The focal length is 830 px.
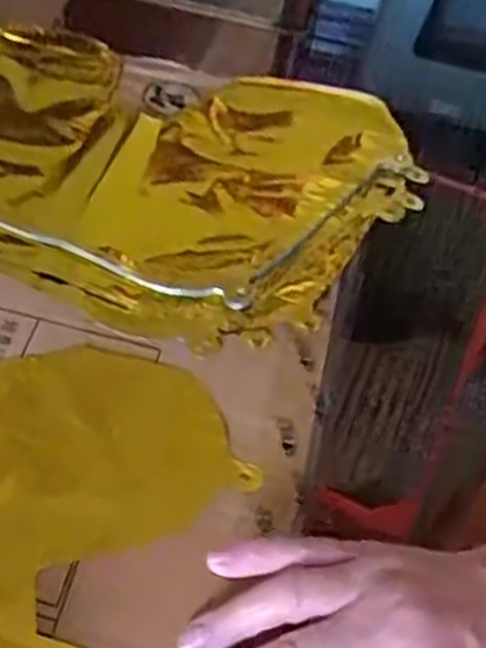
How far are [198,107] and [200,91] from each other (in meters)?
0.01

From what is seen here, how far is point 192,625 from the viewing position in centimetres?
30.8

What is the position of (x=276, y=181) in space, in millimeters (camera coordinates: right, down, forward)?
(17, -79, 498)

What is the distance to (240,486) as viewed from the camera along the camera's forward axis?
36.6 cm

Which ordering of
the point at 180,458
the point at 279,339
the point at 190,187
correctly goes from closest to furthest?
1. the point at 180,458
2. the point at 279,339
3. the point at 190,187

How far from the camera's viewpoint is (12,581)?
31.7 centimetres

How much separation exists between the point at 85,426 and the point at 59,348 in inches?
1.93

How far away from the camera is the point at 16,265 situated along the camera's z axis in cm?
43.0

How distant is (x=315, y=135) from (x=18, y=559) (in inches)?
12.64

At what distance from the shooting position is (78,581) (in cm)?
32.3

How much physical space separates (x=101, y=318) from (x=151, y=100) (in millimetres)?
196

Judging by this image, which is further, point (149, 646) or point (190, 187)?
point (190, 187)

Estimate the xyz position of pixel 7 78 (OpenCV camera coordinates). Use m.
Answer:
(-0.154, -0.158, 0.552)

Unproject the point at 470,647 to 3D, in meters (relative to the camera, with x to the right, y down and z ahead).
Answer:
(0.080, 0.115, 0.294)

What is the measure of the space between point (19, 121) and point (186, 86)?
0.11 meters

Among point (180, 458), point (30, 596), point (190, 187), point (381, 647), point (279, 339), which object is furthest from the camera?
point (190, 187)

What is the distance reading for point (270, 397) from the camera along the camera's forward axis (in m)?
0.40

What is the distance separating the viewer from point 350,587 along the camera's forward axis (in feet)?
0.99

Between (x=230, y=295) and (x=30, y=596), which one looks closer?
(x=30, y=596)

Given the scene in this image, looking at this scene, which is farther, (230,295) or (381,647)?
(230,295)

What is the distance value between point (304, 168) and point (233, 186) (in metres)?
0.04

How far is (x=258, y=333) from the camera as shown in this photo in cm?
42.8

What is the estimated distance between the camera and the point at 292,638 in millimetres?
292
